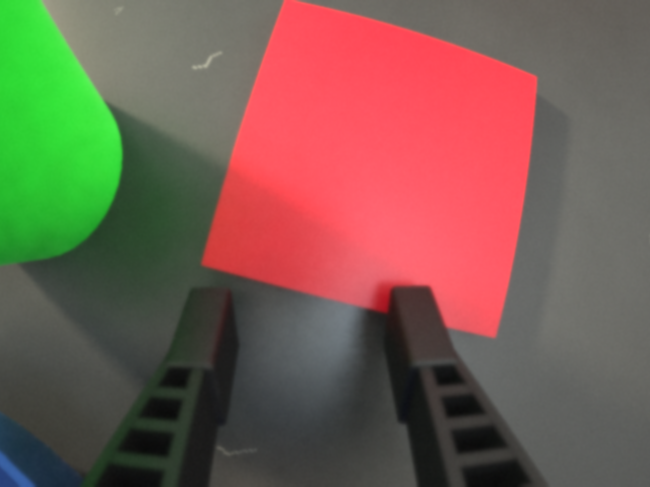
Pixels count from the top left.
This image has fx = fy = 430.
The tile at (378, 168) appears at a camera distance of ten centimetres.
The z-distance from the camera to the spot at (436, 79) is eleven centimetres.
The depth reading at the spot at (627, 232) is twelve centimetres.
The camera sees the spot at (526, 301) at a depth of eleven centimetres.
